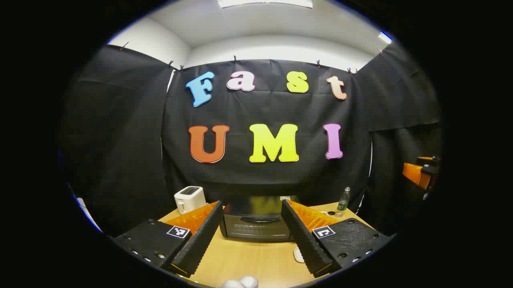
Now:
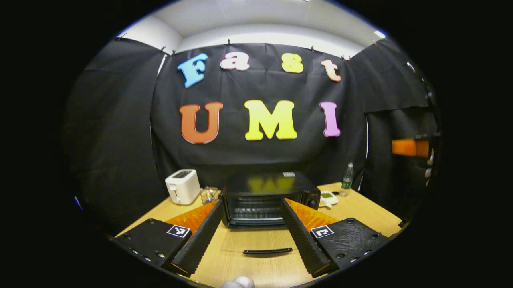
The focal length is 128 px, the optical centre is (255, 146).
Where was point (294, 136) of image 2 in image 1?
[296, 159]
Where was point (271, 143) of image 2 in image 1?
[274, 165]
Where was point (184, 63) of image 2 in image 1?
[192, 80]
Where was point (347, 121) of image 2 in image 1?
[351, 141]
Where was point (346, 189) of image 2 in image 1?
[341, 210]
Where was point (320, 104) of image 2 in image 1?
[324, 126]
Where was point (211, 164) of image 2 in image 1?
[217, 182]
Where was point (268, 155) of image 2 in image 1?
[271, 176]
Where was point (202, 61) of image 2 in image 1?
[210, 79]
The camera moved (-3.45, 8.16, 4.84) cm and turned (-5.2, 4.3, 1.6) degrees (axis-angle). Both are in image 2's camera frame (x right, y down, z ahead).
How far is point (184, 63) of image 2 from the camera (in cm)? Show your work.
Same point in image 1: (192, 80)
Lens distortion: too large to triangulate
Estimated depth ~ 68.2 cm
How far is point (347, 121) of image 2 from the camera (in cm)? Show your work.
Same point in image 1: (351, 141)
Lens distortion: too large to triangulate
Estimated depth ~ 76.4 cm
